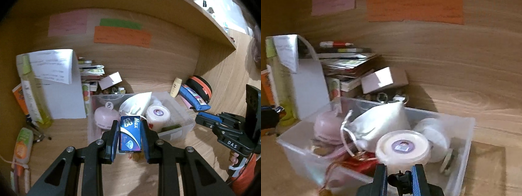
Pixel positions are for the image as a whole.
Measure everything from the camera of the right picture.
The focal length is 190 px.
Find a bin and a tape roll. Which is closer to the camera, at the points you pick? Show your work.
Bin: pixel (462, 165), depth: about 19.0 cm
Tape roll: pixel (402, 148), depth: about 23.5 cm
Comparison: 19.0 < 23.5
Closer: bin
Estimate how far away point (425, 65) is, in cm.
37.9
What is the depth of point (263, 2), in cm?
32.8
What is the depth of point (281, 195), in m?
0.241
